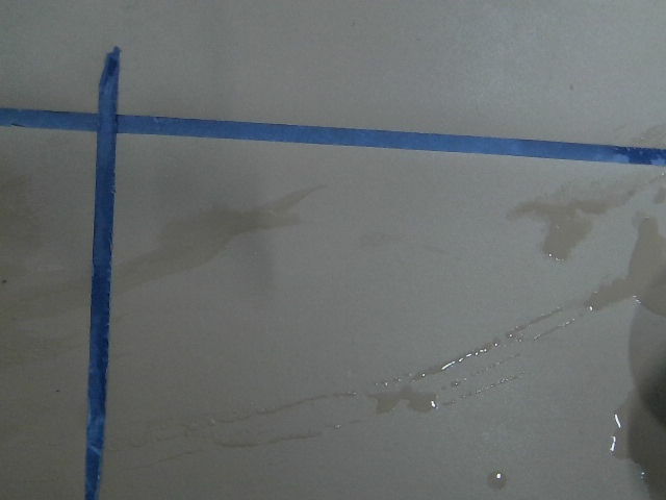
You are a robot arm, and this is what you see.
### What's the distance to point (x=212, y=99) from the camera position? Report lengths in inches.
10.7

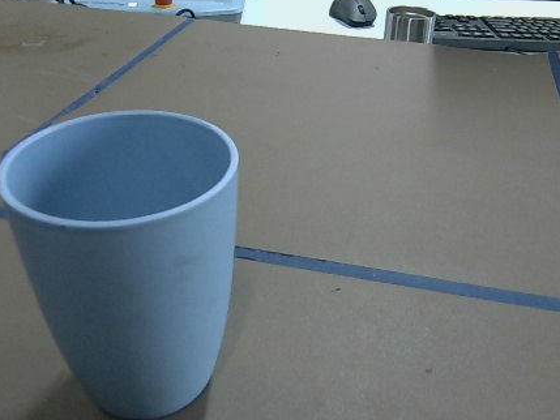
### What's the distance to point (x=375, y=110) from the camera position? Report lengths in inches.
19.9

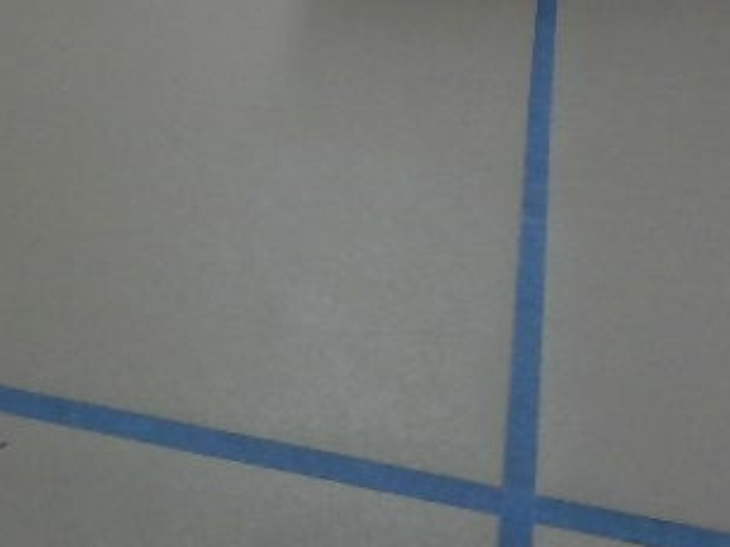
### What's the distance to point (x=602, y=315) from the camera position? Report lengths in inches.
16.1

